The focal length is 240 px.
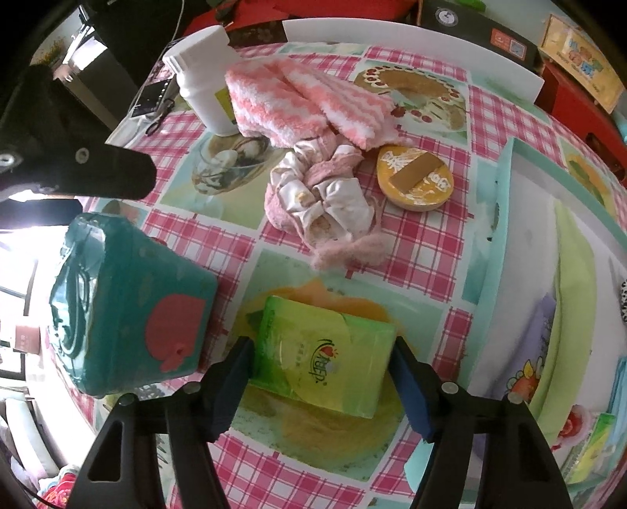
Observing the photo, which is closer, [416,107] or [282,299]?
[282,299]

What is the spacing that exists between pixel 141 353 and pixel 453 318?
0.520 ft

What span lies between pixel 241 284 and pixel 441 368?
127 millimetres

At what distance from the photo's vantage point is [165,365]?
0.099 m

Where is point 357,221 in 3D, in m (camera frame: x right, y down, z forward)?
(0.021, -0.028, 0.122)

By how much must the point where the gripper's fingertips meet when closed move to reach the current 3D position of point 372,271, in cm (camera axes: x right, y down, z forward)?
(2.9, -3.9, 0.3)

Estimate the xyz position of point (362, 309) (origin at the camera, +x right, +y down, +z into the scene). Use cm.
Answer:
(2.4, 1.8, 12.8)

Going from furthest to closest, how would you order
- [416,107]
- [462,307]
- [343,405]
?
[416,107]
[462,307]
[343,405]

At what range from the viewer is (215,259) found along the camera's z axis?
0.150 metres

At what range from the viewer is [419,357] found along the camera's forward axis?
4.59 inches

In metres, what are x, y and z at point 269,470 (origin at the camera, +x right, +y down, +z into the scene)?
(-0.030, 0.120, 0.111)

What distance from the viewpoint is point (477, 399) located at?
6.8 cm

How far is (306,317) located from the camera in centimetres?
10.8

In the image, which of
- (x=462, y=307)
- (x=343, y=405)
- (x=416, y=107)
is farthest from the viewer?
(x=416, y=107)

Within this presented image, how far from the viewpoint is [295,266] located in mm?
140

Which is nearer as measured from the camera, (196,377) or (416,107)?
(196,377)

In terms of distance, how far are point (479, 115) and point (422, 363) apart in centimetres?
22.5

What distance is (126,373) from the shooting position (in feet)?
0.238

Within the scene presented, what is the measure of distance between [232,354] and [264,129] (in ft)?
0.489

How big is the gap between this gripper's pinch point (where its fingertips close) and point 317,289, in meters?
0.029

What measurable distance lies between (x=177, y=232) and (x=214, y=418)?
0.147 m

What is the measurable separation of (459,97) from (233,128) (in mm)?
218

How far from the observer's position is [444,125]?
5.98 inches

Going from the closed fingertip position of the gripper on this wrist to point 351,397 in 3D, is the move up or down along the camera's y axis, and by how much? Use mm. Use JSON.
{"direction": "down", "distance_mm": 17}

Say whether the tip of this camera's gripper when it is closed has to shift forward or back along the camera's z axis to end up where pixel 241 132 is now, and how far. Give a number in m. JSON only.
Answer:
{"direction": "forward", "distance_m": 0.037}

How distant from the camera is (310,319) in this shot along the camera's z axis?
10.7 centimetres

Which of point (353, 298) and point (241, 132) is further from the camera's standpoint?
point (241, 132)
